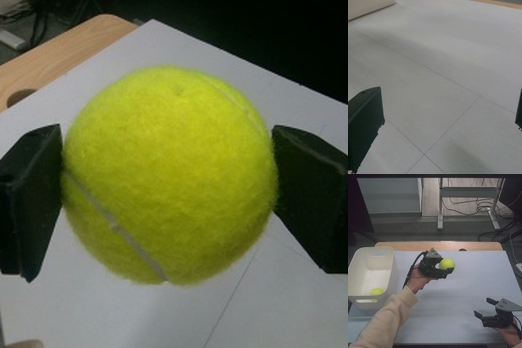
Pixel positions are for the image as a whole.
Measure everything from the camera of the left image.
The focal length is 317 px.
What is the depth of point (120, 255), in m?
0.08
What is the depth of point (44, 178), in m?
0.09
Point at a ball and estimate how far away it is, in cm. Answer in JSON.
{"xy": [169, 171], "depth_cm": 6.5}
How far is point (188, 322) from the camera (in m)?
0.23
